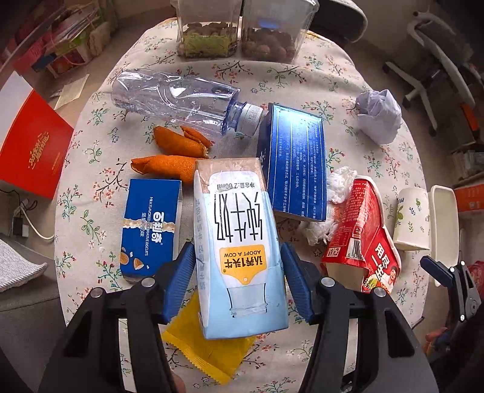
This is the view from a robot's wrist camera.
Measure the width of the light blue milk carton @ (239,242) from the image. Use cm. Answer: 5.0
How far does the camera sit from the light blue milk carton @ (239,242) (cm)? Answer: 10.6
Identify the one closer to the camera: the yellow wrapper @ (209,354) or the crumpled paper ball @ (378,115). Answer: yellow wrapper
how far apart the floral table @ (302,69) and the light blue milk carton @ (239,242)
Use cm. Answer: 26.6
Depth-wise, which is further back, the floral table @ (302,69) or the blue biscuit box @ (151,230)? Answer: floral table
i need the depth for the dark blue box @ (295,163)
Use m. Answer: 0.155
